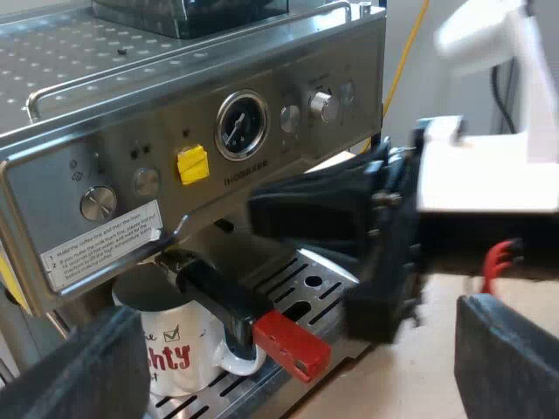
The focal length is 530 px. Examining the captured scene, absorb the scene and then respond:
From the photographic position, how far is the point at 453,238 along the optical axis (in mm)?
228

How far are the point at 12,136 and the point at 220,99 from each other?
0.400ft

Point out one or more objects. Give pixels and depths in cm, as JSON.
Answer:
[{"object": "espresso machine", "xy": [113, 148], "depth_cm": 28.1}, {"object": "holder", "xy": [175, 262], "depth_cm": 36.0}, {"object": "red-ended handle", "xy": [236, 305], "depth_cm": 32.0}]

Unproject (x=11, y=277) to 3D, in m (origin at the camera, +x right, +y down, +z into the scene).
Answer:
(-0.141, 0.028, 0.274)

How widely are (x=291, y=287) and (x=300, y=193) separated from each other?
0.982ft

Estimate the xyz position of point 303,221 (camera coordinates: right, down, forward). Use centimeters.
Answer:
(0.8, -0.1, 26.3)

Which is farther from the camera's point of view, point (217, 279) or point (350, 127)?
point (350, 127)

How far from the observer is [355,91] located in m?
0.416

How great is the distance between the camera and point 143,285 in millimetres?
416

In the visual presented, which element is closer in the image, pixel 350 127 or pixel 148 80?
pixel 148 80

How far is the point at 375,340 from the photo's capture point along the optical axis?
0.649 feet

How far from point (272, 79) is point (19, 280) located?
192mm

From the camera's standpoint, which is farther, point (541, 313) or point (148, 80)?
point (541, 313)

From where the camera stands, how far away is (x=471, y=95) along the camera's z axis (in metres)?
1.286

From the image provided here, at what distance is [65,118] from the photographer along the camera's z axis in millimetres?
257

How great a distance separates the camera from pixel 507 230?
216 mm

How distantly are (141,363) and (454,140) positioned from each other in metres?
0.168

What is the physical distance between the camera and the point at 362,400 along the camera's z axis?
49.6cm
